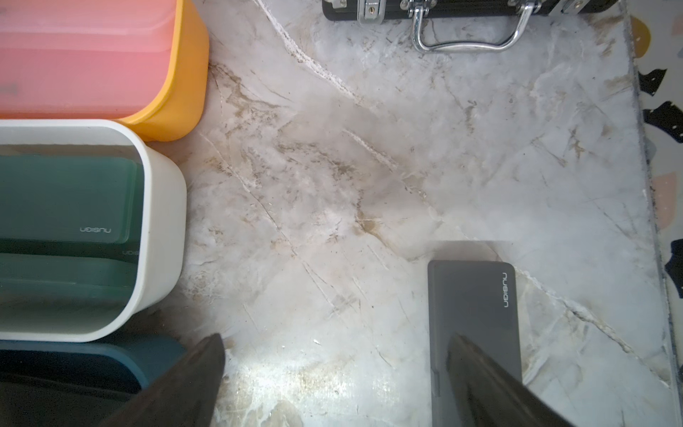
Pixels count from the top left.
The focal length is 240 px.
* **depth of the loose charcoal case located at (x=472, y=295):** 0.21 meters.
* **camera range to point (x=254, y=363):** 0.23 meters.
* **point (x=460, y=77) depth:** 0.26 meters.
